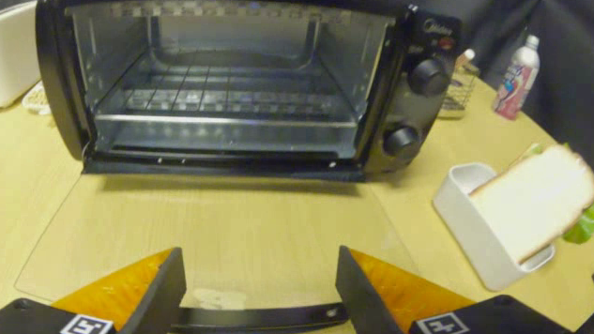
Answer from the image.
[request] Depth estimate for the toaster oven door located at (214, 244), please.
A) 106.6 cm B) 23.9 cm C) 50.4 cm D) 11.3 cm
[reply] B) 23.9 cm
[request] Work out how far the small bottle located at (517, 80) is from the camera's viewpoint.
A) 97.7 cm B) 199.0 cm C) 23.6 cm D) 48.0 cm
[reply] D) 48.0 cm
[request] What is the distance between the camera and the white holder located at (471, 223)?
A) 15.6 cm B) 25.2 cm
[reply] B) 25.2 cm
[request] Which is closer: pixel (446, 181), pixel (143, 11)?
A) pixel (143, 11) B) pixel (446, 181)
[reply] A) pixel (143, 11)
